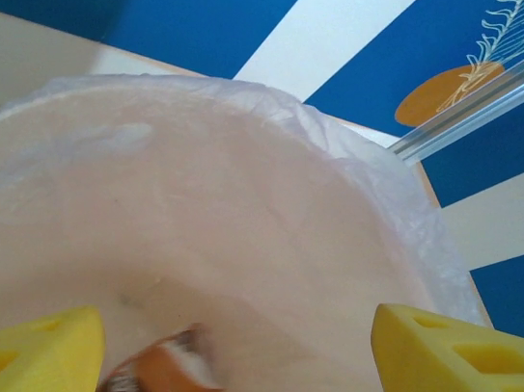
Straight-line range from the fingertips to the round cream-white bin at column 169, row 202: eighteen centimetres.
